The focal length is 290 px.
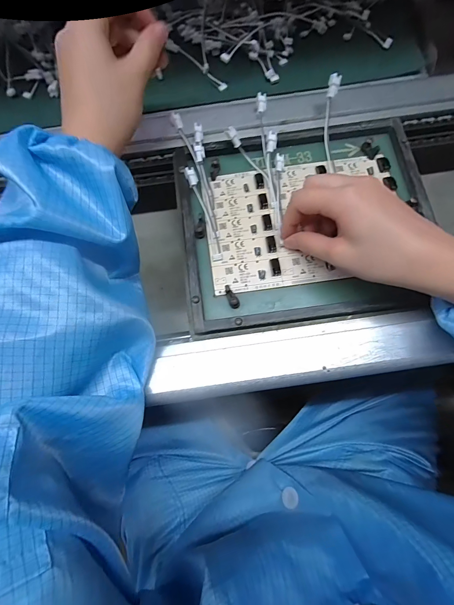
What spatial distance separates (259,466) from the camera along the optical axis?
13.86 inches

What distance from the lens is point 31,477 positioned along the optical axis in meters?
0.167

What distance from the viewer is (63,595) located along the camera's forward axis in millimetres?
144

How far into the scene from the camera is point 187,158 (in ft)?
0.992

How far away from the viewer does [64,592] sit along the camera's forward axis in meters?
0.145

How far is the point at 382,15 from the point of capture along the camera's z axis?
343 mm

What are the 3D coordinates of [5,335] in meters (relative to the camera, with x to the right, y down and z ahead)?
(-0.136, 0.020, 0.177)

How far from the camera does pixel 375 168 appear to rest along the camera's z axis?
0.976 ft

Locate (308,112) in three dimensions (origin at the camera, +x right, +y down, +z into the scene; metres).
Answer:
(0.088, -0.207, 0.314)

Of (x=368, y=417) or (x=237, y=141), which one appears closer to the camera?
(x=237, y=141)

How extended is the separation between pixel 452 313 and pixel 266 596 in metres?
0.240

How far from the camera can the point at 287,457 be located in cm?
41.5

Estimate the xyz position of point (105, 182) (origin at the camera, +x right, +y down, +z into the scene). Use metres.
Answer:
(-0.085, -0.084, 0.200)

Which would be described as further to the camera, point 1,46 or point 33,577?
point 1,46

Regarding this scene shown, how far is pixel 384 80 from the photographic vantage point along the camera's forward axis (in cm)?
32.5

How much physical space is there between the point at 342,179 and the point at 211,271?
0.136 m

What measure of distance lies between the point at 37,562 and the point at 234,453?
1.055 ft

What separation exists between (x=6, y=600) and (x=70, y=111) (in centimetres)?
29.2

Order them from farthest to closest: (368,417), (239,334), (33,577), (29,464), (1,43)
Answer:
(368,417) → (1,43) → (239,334) → (29,464) → (33,577)

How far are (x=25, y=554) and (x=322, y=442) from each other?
39.1 cm

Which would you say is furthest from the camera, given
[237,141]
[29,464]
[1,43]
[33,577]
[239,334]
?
[1,43]

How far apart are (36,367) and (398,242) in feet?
0.841
